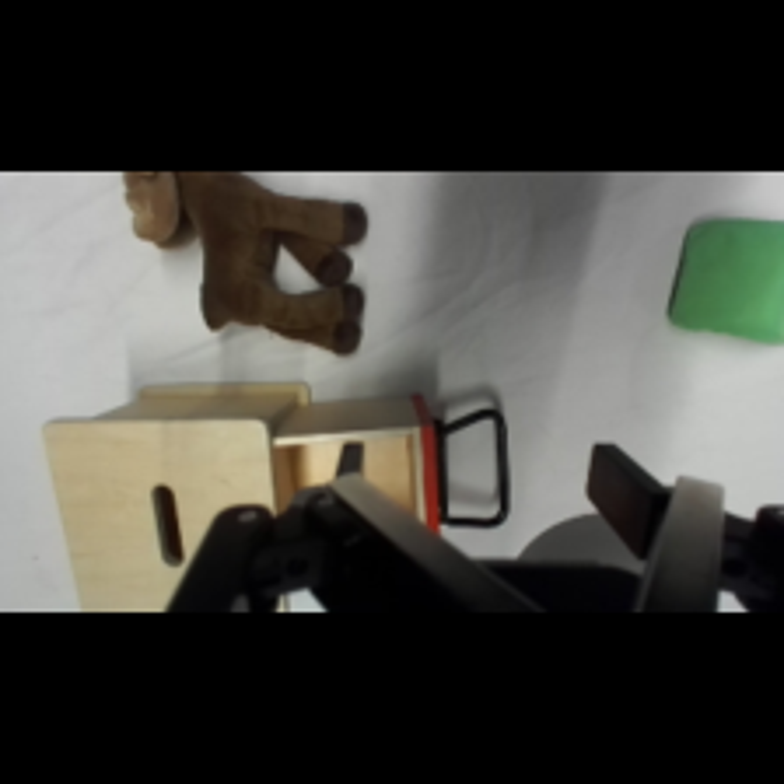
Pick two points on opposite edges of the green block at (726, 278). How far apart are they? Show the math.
True size ≈ 7.5 cm
Edge pixels: (726, 222), (726, 330)
Size in the image = 330 - 222 = 108 px
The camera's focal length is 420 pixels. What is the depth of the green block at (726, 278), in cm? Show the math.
Distance from the camera = focal length * true size / size in the image = 420 * 7.5 / 108 = 29.2 cm
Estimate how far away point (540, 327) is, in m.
0.344
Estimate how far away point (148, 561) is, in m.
0.296
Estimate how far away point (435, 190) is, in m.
0.327
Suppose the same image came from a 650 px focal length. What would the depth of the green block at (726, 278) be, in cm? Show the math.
Distance from the camera = focal length * true size / size in the image = 650 * 7.5 / 108 = 45.1 cm
